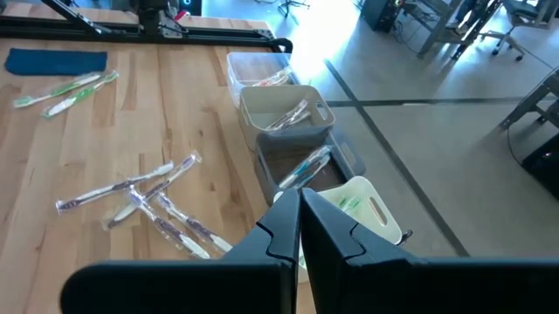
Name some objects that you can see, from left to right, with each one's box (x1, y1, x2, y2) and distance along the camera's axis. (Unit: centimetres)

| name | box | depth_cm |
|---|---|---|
| dark blue cloth | [4, 48, 107, 76] | 64.4 |
| green toothbrush | [13, 72, 101, 108] | 57.1 |
| green toothbrush | [42, 71, 119, 119] | 61.9 |
| clear plastic bin | [227, 52, 317, 108] | 78.3 |
| beige plastic bin | [238, 85, 335, 151] | 67.8 |
| gray plastic bin | [255, 127, 365, 205] | 61.0 |
| beige plastic bin | [298, 176, 403, 283] | 52.8 |

